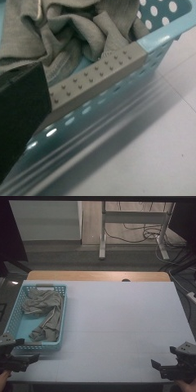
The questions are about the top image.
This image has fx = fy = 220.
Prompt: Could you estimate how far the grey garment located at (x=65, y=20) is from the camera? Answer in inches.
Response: 6.9

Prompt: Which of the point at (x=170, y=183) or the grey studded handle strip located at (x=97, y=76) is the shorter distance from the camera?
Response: grey studded handle strip located at (x=97, y=76)

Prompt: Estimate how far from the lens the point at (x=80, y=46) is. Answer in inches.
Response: 8.0

